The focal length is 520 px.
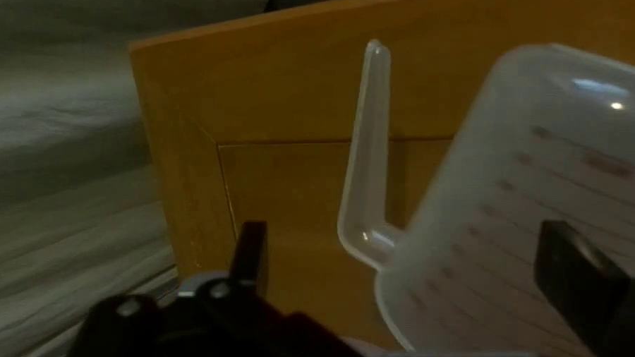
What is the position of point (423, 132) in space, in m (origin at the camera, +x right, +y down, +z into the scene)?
(0.062, -0.027, 0.306)

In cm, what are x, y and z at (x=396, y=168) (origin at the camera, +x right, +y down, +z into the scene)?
(4.9, -0.6, 32.3)

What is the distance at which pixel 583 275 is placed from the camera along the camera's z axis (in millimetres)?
135

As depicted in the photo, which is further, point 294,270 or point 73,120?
point 73,120

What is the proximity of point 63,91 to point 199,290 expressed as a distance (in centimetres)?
82.9

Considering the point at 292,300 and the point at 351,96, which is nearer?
the point at 351,96

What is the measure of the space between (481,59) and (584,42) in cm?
4.9

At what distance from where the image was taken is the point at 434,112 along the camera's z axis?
29.9cm

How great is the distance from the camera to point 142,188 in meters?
0.970

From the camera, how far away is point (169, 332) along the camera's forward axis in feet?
0.359

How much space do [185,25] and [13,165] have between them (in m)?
0.510

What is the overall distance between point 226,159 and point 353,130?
12.4cm

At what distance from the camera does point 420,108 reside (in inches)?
11.90

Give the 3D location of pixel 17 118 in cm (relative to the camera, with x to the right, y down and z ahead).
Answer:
(-44.1, -8.9, 75.0)

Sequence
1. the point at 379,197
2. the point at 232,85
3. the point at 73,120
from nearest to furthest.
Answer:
1. the point at 379,197
2. the point at 232,85
3. the point at 73,120

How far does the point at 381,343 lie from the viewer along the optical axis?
1.249ft

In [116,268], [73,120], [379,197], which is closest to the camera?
[379,197]

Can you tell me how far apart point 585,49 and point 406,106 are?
9.6 centimetres

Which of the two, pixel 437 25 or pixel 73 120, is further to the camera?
pixel 73 120

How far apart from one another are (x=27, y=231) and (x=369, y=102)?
689 mm

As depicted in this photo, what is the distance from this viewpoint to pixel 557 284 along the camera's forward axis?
149 mm

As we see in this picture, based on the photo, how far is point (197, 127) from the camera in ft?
1.328

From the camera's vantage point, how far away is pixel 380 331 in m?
0.377
